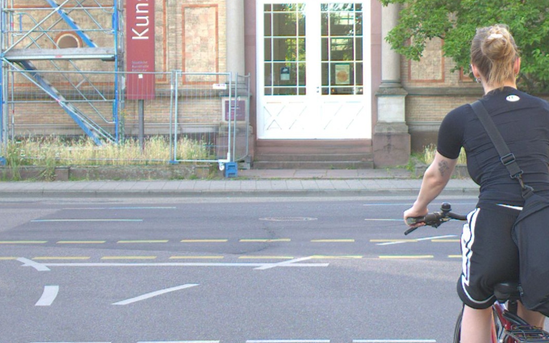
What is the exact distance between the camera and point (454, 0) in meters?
37.3

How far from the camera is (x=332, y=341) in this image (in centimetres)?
1174

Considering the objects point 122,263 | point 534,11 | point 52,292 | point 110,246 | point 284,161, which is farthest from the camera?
point 284,161

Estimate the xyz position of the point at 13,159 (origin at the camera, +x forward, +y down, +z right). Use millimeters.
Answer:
(36717, -240, -5362)

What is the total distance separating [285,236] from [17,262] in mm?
4025

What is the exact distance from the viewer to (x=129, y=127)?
40.9 meters

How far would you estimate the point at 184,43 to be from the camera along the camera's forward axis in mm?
40829

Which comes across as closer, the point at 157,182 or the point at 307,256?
the point at 307,256

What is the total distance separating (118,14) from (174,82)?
2040 mm

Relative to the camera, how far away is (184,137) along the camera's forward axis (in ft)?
133

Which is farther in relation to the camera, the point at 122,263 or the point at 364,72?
the point at 364,72

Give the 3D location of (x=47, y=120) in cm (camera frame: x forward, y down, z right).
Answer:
(4106, -116, -522)

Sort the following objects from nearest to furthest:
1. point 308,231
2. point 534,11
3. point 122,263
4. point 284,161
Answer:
point 122,263 → point 308,231 → point 534,11 → point 284,161

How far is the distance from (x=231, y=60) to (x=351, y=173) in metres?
4.78

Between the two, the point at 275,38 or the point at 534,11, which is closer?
the point at 534,11

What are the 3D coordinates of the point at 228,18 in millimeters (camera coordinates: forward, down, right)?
(40862, -3492, -1055)

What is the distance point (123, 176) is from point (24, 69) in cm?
571

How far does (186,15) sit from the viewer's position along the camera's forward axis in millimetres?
40776

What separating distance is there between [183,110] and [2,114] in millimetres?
4163

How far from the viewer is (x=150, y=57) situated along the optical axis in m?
37.5

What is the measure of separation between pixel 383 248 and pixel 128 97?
2234 centimetres

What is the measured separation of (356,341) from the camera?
11.7 meters

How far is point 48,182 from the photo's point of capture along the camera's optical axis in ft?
118
